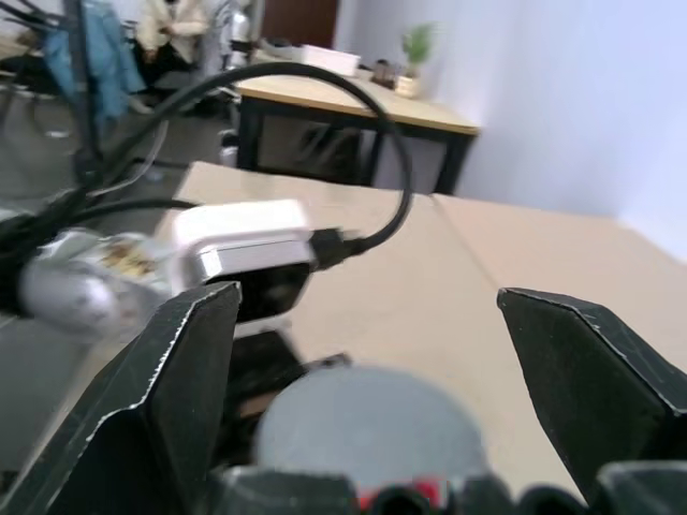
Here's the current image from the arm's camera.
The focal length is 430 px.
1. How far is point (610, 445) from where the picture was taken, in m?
Approximately 0.067 m.
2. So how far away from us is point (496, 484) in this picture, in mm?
Approximately 51 mm.
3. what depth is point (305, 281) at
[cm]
Approximately 16.4 cm.
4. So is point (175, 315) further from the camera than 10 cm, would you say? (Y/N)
N.
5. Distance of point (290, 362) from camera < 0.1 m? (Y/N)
N.
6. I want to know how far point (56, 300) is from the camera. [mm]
Approximately 251 mm.
